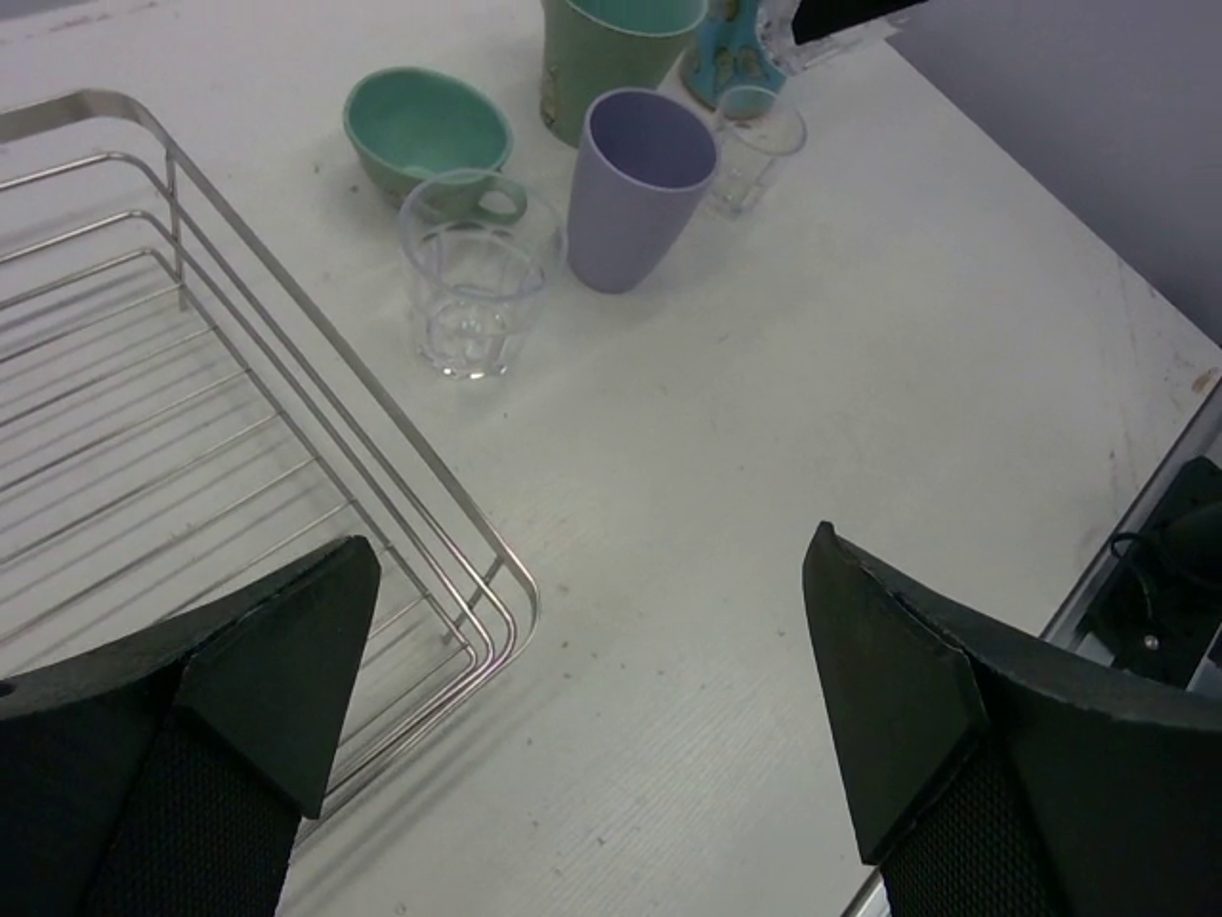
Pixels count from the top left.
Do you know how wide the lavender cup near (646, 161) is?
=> 7.2 centimeters
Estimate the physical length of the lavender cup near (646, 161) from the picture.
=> 11.5 centimeters
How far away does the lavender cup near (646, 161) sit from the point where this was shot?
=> 45.0 centimeters
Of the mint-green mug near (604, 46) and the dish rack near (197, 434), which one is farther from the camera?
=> The mint-green mug
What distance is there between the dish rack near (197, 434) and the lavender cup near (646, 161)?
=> 29.5 centimeters
